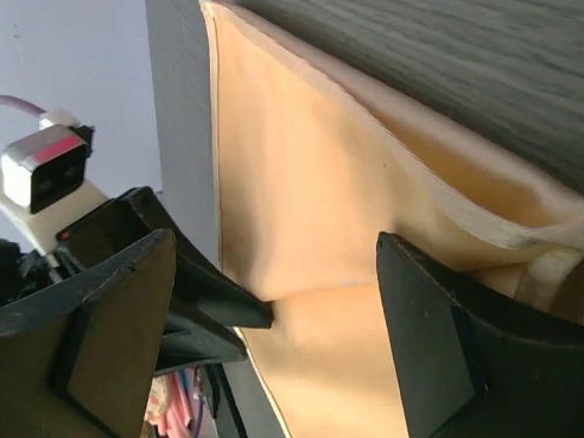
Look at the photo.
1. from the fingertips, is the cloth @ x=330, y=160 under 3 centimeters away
Nope
